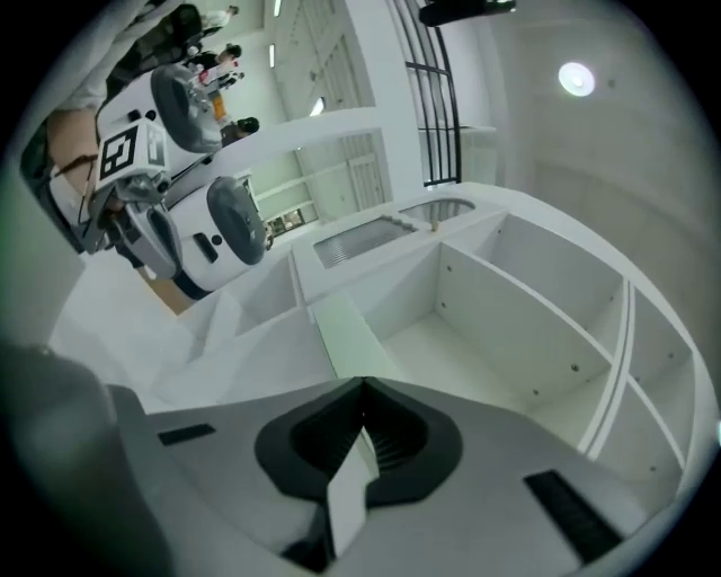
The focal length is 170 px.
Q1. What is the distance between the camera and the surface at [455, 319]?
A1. Measured from the camera, the surface at [455, 319] is 16.4 in away.

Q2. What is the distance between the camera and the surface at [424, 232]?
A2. Measured from the camera, the surface at [424, 232] is 14.6 in away.

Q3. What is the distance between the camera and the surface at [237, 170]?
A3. Measured from the camera, the surface at [237, 170] is 37.4 in away.

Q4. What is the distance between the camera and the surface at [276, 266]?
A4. Measured from the camera, the surface at [276, 266] is 19.5 in away.

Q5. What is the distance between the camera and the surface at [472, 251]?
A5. Measured from the camera, the surface at [472, 251] is 16.8 in away.

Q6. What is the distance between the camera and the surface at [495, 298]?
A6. Measured from the camera, the surface at [495, 298] is 10.8 in away.

